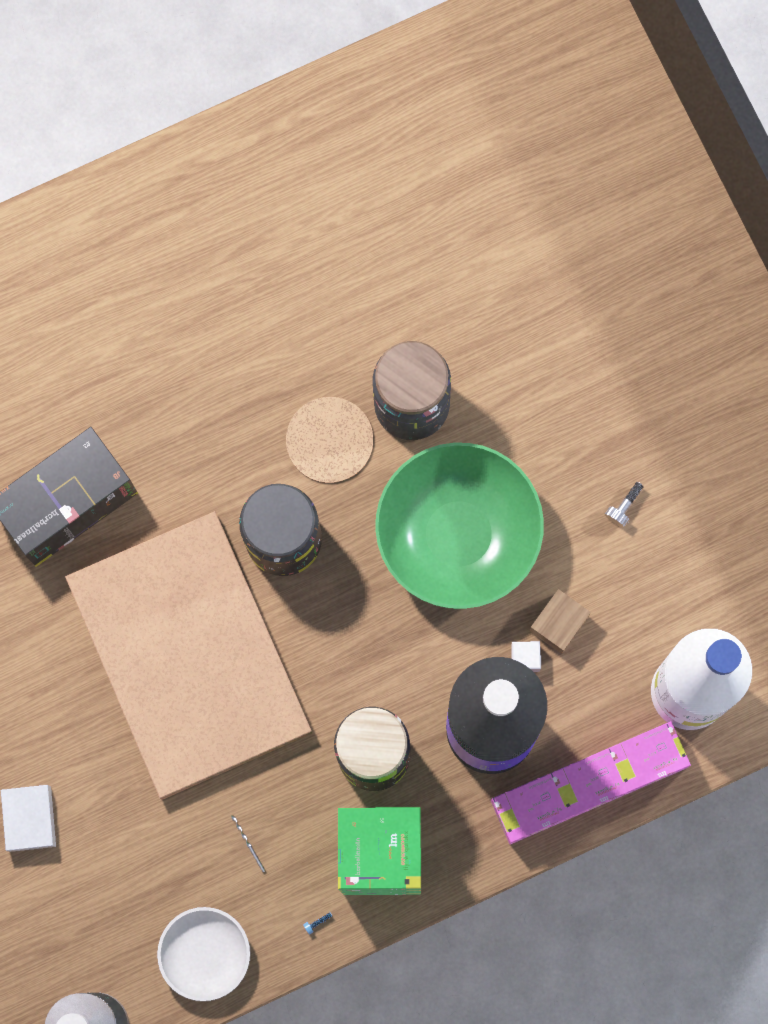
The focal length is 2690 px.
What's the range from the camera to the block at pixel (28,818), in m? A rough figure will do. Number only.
2.6
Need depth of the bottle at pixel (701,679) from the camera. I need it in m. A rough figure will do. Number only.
2.4
